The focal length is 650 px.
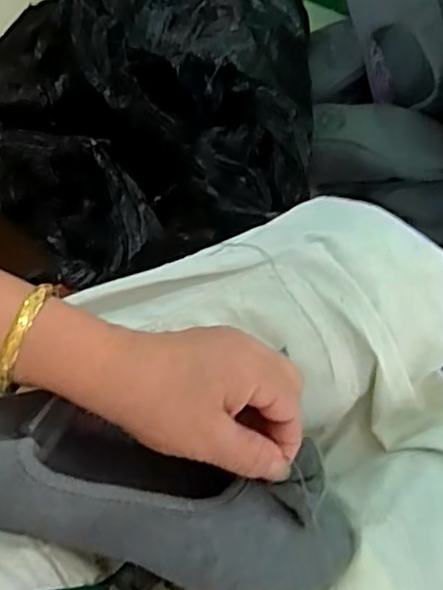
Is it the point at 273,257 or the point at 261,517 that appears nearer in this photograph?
the point at 261,517

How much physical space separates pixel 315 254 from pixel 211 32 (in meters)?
0.408

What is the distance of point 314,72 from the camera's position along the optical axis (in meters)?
0.810

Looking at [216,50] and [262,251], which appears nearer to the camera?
[262,251]

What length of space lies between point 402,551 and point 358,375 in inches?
4.06

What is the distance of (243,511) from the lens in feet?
1.189

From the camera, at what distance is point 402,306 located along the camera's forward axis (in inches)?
16.90

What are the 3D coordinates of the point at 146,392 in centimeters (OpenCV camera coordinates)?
(-3.7, 4.8, 32.7)

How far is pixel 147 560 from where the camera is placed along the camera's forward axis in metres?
0.344

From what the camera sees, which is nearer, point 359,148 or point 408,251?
point 408,251

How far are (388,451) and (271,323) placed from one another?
0.132 meters

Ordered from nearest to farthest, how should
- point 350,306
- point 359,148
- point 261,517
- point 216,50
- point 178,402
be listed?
1. point 178,402
2. point 261,517
3. point 350,306
4. point 216,50
5. point 359,148

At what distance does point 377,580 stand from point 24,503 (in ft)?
0.650

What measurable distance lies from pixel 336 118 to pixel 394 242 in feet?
1.256

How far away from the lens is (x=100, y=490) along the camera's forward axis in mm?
325

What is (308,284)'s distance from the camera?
0.413m

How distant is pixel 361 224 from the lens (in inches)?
17.43

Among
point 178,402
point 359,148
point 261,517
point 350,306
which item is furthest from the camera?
point 359,148

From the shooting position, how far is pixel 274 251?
0.419 m

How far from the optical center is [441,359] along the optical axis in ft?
1.461

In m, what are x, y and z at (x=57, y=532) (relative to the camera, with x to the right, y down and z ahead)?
(-0.082, 0.118, 0.338)

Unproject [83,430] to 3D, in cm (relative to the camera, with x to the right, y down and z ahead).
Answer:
(-8.4, 8.1, 40.4)

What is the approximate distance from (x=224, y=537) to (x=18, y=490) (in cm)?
10.9
